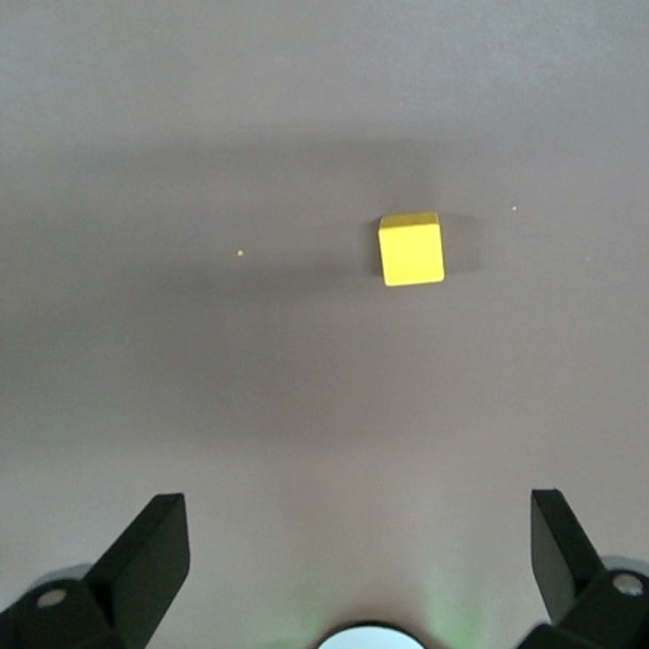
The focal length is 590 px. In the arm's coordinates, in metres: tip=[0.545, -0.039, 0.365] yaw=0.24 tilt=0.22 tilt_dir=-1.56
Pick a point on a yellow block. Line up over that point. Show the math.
Yellow block: at (410, 238)
Going straight down, the gripper lands at: (401, 233)
Error right in the image ≈ 0.007 m
Error up in the image ≈ -0.004 m
Image right, in the arm's axes = (cos(yaw), sin(yaw)) = (cos(0.24), sin(0.24)) = (0.971, 0.238)
Image up, in the arm's axes = (-sin(yaw), cos(yaw)) = (-0.238, 0.971)
Move = error right × image right + error up × image up = 0.007 × (0.971, 0.238) + (-0.004) × (-0.238, 0.971) = (0.008, -0.002) m
New position = tip + move = (0.545, -0.039) + (0.008, -0.002) = (0.553, -0.041) m
Length of the move = √(0.008² + (-0.002)²) = 0.008 m
Lined up already (within 0.02 m)? 0.008 < 0.02, so yes
